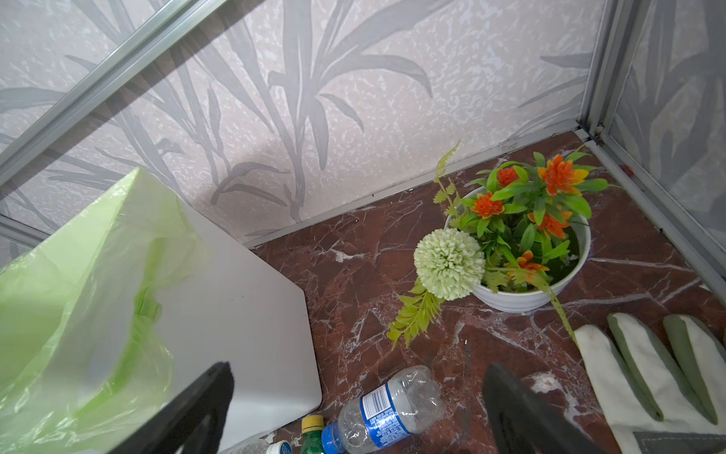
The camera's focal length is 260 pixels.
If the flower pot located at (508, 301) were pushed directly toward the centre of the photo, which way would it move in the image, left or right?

Left.

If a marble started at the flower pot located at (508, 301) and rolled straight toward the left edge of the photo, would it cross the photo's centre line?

Yes.

